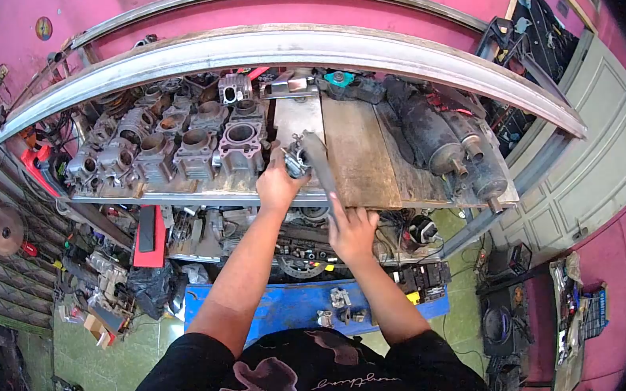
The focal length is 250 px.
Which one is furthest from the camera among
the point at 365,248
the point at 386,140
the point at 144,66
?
the point at 386,140

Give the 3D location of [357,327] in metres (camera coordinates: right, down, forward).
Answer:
(0.195, 0.543, 0.898)

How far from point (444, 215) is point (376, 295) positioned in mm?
1534

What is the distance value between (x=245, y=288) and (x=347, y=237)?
0.747ft

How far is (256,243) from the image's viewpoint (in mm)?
438

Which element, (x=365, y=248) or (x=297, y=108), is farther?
(x=297, y=108)

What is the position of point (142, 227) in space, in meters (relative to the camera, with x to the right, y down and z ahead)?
(-0.832, 0.150, 0.978)

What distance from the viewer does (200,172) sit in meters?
0.558

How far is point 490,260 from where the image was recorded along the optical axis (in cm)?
148.7

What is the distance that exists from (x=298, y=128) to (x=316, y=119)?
0.073 m

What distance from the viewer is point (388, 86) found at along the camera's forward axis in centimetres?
71.2

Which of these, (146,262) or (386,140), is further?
(146,262)

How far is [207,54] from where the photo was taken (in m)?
0.238

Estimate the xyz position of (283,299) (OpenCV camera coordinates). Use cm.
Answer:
(-11.8, 44.1, 96.8)

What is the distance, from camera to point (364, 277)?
18.81 inches

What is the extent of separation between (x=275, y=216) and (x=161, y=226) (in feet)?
2.676

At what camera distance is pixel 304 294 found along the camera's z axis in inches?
38.49

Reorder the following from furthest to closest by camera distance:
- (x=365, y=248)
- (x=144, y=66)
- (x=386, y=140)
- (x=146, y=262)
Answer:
1. (x=146, y=262)
2. (x=386, y=140)
3. (x=365, y=248)
4. (x=144, y=66)

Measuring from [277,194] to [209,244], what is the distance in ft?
2.377

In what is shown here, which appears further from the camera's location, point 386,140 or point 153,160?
point 386,140

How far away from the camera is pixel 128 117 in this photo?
550 mm

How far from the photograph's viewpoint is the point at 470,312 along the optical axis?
130.6 cm

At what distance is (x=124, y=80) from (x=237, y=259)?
0.352 meters
